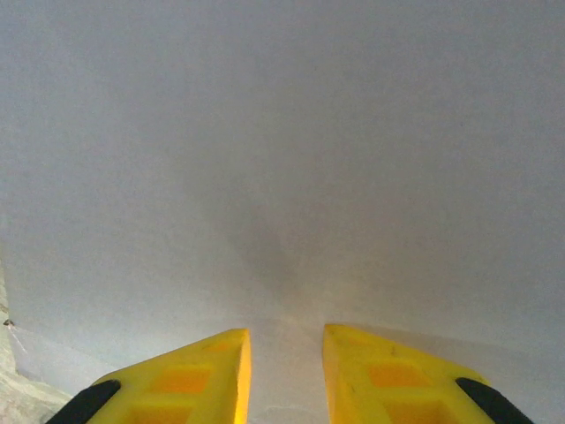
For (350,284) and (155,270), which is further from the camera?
(155,270)

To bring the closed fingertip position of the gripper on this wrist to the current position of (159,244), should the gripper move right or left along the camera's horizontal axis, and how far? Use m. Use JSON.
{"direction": "left", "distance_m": 0.038}

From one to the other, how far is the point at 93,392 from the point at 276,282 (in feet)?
0.15

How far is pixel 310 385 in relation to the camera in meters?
0.10

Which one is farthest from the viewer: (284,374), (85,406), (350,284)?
(284,374)

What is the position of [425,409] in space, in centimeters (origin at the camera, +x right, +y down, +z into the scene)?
(2.5, 3.4, 5.9)

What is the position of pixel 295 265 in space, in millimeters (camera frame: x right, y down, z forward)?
(3, 14, 88)

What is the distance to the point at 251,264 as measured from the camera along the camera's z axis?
9.3 centimetres

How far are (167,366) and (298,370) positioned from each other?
1.84 inches

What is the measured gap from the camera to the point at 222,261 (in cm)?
9.6

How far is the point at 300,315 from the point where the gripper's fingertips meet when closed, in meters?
0.008

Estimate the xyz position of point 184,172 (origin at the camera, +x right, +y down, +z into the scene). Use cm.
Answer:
(-2.5, -1.0, 8.8)

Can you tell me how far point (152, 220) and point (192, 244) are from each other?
14 millimetres

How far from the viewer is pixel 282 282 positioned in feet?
0.30

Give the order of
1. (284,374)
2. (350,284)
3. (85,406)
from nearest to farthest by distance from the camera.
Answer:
1. (85,406)
2. (350,284)
3. (284,374)

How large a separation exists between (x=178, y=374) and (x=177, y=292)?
0.04 metres

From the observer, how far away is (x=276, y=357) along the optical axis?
10.4cm

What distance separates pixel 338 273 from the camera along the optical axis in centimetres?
8.5

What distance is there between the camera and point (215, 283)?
100 mm

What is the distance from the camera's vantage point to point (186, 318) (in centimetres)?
11.1

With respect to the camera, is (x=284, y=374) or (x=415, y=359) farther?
(x=284, y=374)

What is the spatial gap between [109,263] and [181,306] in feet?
0.09

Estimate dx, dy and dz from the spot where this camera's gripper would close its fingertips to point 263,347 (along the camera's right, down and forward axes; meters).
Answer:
(-0.007, 0.005, 0.011)

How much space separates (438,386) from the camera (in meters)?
0.06

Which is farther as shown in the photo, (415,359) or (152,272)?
(152,272)

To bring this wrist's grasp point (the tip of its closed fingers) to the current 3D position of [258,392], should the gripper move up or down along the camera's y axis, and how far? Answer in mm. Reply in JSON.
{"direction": "down", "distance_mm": 25}
